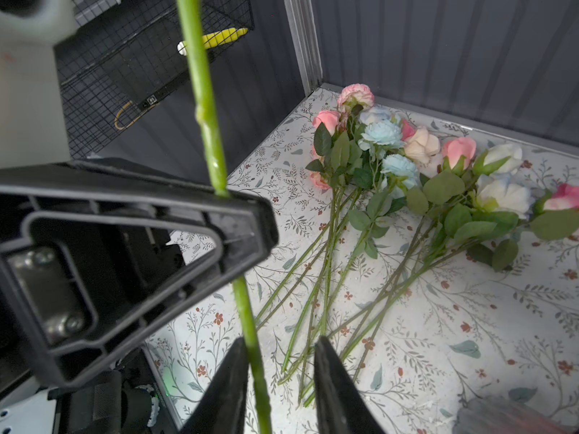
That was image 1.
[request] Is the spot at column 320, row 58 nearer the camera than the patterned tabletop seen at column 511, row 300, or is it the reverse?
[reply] patterned tabletop seen at column 511, row 300
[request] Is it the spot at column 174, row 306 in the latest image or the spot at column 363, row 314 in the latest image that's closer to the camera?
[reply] spot at column 174, row 306 in the latest image
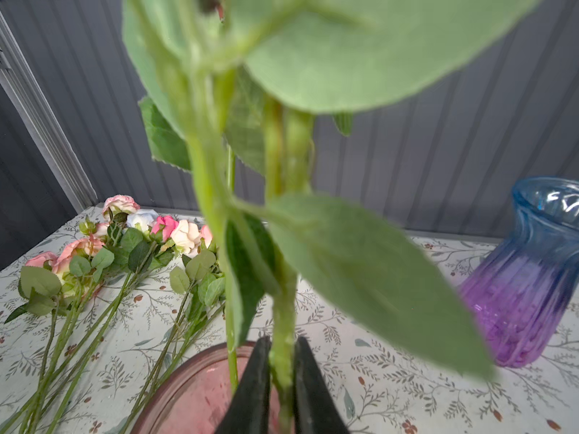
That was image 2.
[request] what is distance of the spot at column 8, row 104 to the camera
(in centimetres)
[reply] 51.6
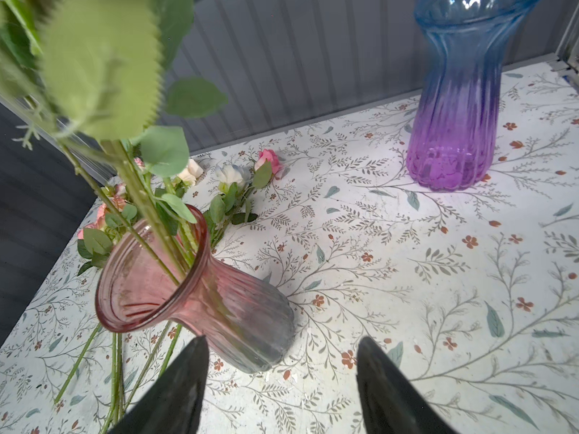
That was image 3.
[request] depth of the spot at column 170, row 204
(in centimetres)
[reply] 17.2
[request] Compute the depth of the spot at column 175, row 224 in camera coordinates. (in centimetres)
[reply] 18.8
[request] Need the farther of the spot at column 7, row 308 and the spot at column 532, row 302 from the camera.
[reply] spot at column 7, row 308
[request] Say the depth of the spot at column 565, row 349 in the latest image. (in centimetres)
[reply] 24.4
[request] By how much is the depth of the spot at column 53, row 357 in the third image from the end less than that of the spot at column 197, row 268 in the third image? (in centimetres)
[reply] 9.3
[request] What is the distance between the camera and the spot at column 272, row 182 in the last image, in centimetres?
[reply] 50.7
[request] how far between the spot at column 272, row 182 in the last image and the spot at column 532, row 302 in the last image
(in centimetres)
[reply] 40.9
